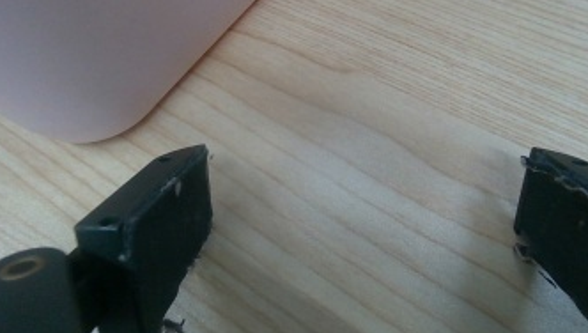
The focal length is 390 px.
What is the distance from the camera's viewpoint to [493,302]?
0.384 ft

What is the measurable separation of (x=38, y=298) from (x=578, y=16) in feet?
0.648

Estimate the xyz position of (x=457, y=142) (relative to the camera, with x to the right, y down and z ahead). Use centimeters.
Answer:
(6.0, -0.9, 13.7)

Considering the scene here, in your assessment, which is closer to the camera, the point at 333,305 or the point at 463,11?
the point at 333,305

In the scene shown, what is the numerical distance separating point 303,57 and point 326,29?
0.058 feet

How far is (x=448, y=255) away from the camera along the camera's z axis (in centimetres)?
12.4

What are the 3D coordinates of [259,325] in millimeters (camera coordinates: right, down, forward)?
(-11, 51, 127)

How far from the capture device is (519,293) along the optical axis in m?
0.117

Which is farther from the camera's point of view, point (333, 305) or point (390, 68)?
point (390, 68)

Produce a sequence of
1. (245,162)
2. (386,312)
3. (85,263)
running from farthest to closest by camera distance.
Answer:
(245,162), (386,312), (85,263)

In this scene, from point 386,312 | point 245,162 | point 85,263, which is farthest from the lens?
point 245,162

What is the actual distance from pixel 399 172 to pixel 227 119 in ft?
0.231

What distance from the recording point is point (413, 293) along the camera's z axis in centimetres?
12.2

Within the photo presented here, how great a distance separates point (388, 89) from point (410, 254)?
0.064 metres

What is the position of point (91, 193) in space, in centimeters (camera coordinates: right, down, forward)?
(-7.8, 1.0, 15.5)

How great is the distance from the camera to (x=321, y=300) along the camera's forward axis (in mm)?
126

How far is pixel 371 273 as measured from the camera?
0.413 ft

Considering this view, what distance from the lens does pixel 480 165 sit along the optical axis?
0.435ft

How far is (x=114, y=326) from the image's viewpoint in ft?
0.249

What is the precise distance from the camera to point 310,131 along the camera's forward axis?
0.148m

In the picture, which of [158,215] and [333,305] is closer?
[158,215]

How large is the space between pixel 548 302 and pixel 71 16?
0.167 metres

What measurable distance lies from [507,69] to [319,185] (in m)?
0.088
